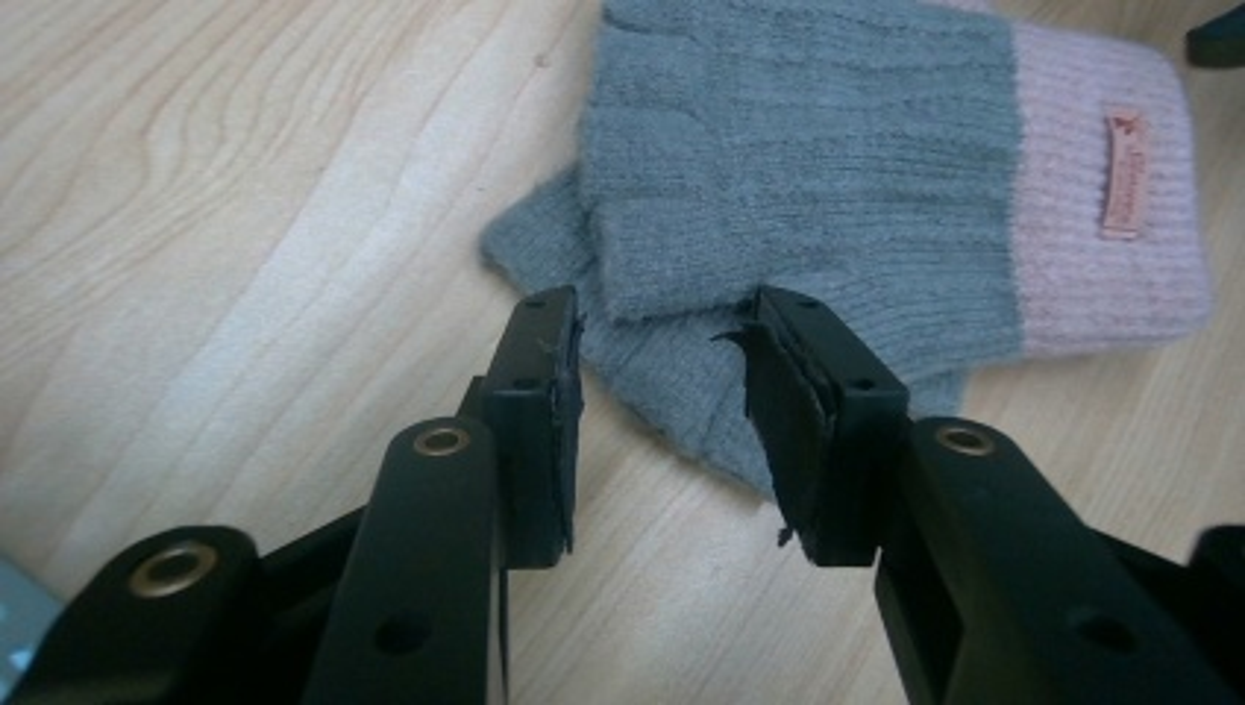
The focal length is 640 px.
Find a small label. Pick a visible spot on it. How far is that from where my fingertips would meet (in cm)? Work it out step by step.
Where the fingertips would meet: pixel (650, 325), depth ≈ 10.8 cm
Small label: pixel (1126, 121), depth ≈ 15.3 cm
Ahead = object depth - fingertip depth = 15.3 - 10.8 = 4.5 cm
Right of the fingertips ≈ 11.7 cm
Down from the fingertips ≈ -5.1 cm
Straight-line distance = sqrt(ahead^2 + right^2 + down^2) = sqrt(4.5^2 + 11.7^2 + (-5.1)^2) = 13.5 cm
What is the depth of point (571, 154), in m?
0.161
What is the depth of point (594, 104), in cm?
14.5
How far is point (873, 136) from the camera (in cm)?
15.0
